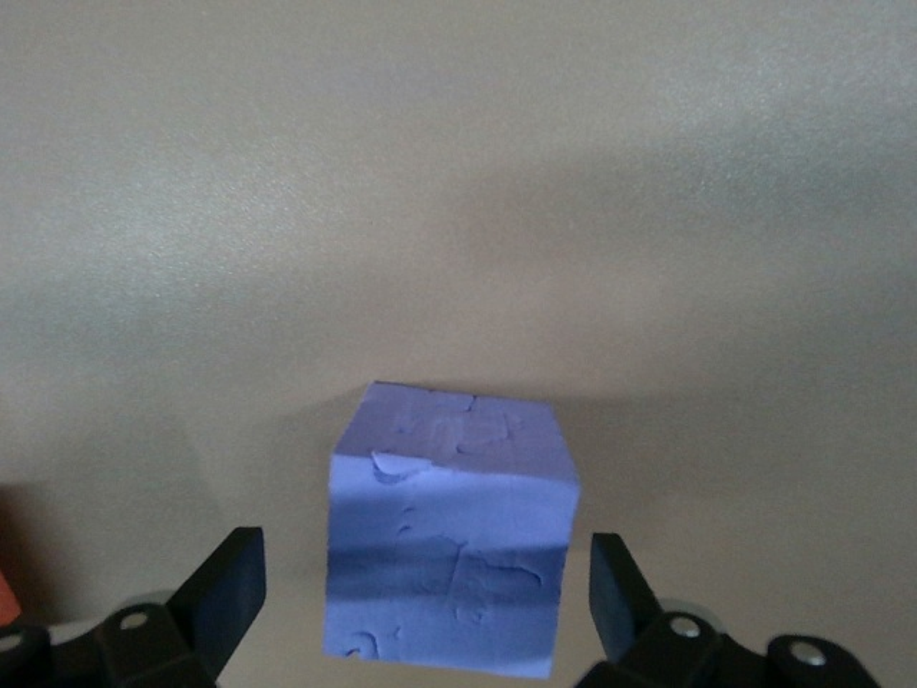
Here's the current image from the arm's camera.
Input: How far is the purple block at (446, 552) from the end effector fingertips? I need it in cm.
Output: Roughly 3.0cm.
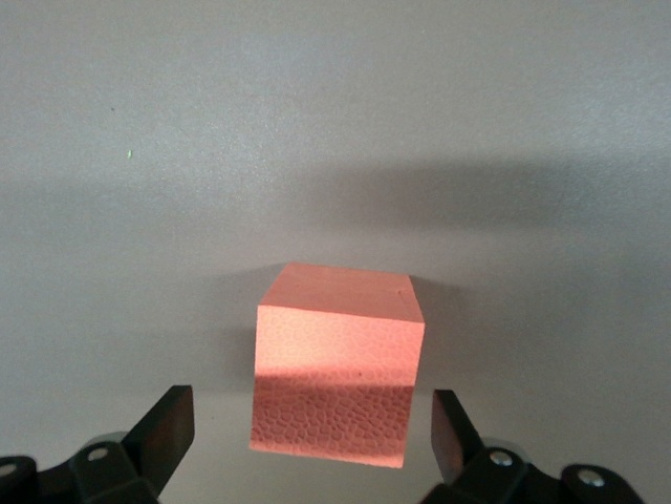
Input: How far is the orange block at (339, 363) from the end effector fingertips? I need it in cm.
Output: Roughly 3.2cm.
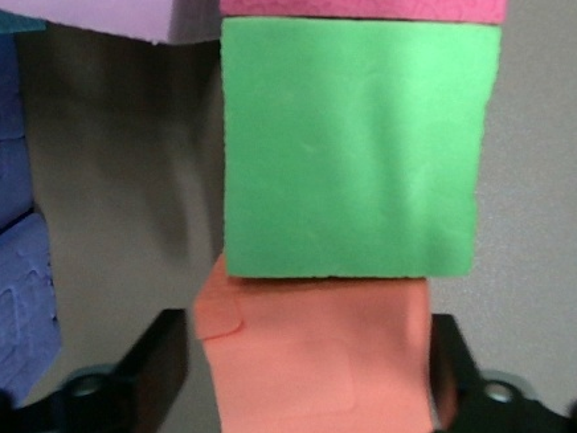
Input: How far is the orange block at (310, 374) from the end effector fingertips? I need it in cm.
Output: Roughly 3.4cm.
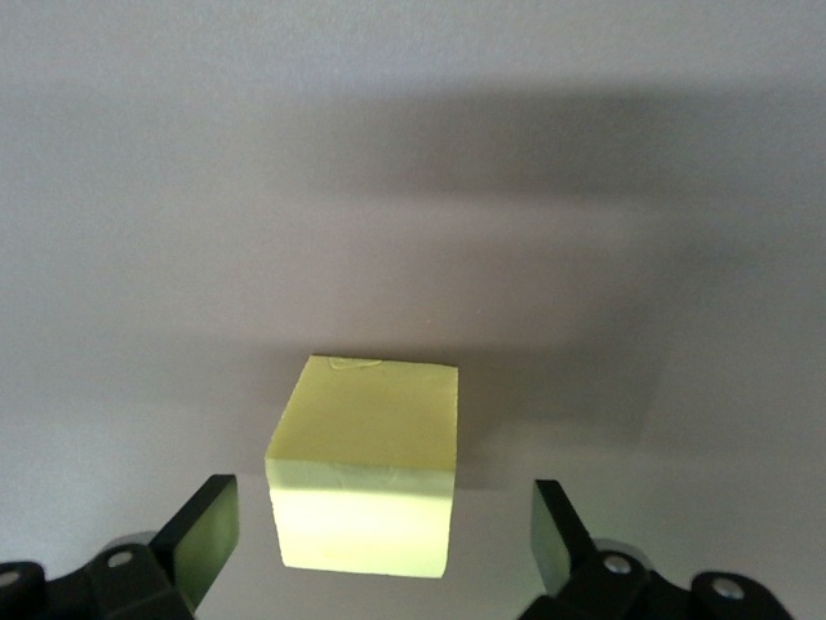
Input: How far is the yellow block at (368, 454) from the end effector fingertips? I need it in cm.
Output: Roughly 1.9cm.
